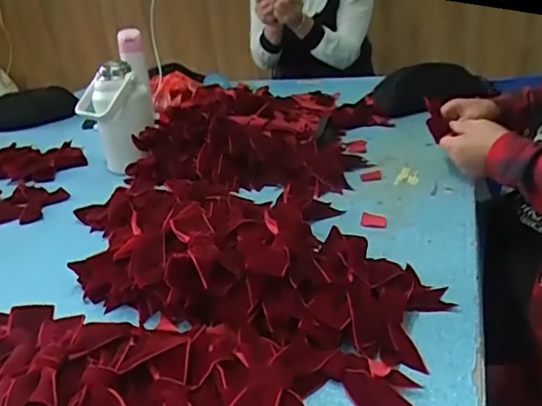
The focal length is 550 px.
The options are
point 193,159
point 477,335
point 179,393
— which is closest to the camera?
point 179,393

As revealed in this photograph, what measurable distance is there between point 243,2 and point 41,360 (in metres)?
2.211

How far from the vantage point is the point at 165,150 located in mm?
925

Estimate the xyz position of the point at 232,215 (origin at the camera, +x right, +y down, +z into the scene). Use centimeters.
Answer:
(-5.5, 1.9, 78.8)

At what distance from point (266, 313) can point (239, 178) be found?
447 mm

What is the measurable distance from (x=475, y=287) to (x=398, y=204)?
0.231 m

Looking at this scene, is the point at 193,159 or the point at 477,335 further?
the point at 193,159

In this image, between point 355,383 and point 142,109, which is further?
point 142,109

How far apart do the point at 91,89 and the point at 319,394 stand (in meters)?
0.736

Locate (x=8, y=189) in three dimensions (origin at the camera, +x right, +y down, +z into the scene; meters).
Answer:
(-0.472, -0.025, 0.987)

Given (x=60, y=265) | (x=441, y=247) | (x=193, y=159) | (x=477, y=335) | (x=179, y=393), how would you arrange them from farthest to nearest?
(x=193, y=159) → (x=60, y=265) → (x=441, y=247) → (x=477, y=335) → (x=179, y=393)

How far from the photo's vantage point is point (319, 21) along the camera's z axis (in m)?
1.426

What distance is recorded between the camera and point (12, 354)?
48.4cm

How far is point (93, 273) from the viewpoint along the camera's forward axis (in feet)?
2.069

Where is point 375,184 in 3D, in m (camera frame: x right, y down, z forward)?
(0.163, -0.029, 0.855)

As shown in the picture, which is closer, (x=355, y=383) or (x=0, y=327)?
(x=355, y=383)

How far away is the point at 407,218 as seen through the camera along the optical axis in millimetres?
745

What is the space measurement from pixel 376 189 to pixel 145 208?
34.6cm

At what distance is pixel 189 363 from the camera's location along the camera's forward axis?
466 mm

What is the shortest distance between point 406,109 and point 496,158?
15.34 inches

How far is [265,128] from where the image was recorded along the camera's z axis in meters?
1.087

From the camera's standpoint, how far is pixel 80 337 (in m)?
0.472

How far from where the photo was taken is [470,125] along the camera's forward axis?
0.802 metres
